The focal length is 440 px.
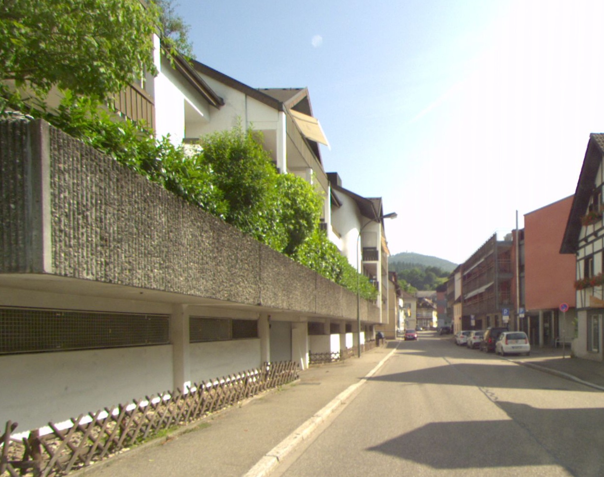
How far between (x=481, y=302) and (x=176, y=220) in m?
51.7

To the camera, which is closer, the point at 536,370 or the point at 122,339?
the point at 122,339

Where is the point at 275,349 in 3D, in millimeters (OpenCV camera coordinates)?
(-914, 4119, 16765)

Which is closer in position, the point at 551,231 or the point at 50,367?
the point at 50,367

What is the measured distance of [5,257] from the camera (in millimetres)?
4510

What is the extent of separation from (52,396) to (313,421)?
3.70m

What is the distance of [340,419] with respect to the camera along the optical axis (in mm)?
8034

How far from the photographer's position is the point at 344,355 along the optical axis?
20.2m

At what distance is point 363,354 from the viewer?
2625 cm

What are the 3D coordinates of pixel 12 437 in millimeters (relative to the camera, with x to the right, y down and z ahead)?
(-3414, 2490, 6078)

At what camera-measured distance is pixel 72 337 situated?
24.1 ft

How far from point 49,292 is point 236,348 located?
27.4 ft

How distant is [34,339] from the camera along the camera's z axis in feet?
22.2

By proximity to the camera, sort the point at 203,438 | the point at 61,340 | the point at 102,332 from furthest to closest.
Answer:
the point at 102,332, the point at 61,340, the point at 203,438

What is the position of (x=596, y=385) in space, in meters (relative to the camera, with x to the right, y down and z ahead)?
(8.66, 4.16, 10.79)

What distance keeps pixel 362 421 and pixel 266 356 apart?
6.90m

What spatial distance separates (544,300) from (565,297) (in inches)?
89.2

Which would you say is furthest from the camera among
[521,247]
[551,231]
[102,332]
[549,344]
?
[521,247]

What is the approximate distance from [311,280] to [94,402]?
24.3 feet

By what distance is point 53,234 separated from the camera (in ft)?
15.5

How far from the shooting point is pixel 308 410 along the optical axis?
8601mm

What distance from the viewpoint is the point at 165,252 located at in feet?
20.9

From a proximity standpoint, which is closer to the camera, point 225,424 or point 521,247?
point 225,424
